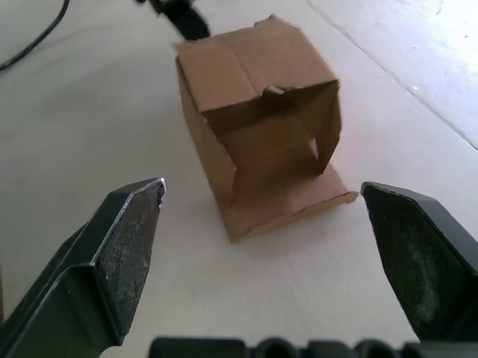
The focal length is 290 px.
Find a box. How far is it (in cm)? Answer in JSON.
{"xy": [259, 91], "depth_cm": 18.6}
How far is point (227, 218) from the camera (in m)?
0.205
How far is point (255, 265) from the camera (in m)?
0.186
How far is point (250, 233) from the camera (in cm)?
19.9
